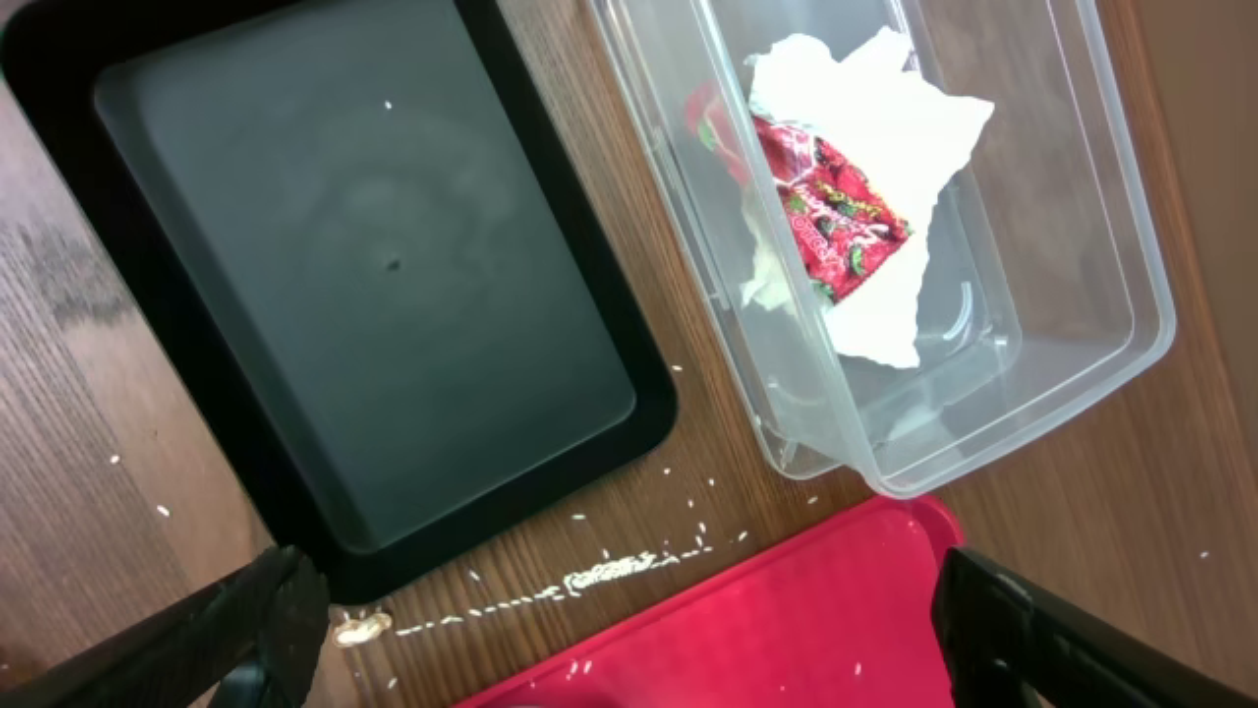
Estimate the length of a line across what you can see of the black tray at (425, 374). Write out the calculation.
Physical span ≈ 20.4 cm
Opposite edges: (155, 329), (546, 114)
Span in the image = √((546 - 155)² + (329 - 114)²) = 446 px
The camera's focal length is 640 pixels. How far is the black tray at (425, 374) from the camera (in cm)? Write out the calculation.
Depth = focal length · physical span / span in the image = 640 · 20.4 / 446 = 29.3 cm
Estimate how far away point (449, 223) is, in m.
0.316
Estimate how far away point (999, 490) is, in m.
0.413
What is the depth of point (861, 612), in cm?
38.5
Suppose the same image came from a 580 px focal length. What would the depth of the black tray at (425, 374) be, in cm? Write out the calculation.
Depth = focal length · physical span / span in the image = 580 · 20.4 / 446 = 26.5 cm
